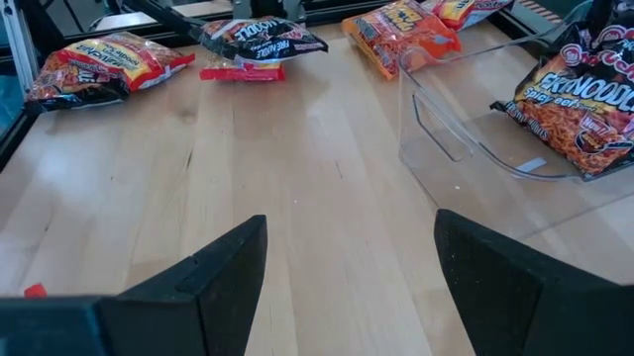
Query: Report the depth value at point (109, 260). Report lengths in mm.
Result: It's roughly 286 millimetres from the lens.
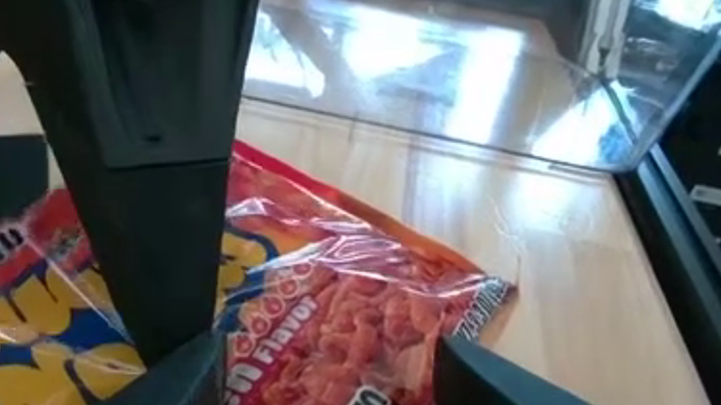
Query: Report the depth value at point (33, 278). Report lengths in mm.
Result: It's roughly 111 millimetres from the lens.
